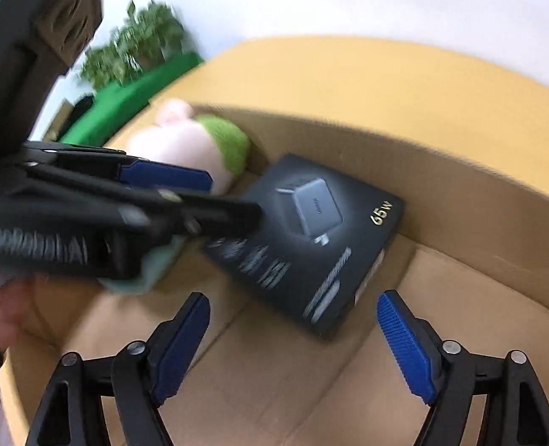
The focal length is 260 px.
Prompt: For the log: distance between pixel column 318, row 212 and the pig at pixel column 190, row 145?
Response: 10.5 cm.

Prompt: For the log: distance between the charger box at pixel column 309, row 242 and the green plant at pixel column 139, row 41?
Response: 103.3 cm.

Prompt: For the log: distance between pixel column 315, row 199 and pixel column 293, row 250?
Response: 3.5 cm.

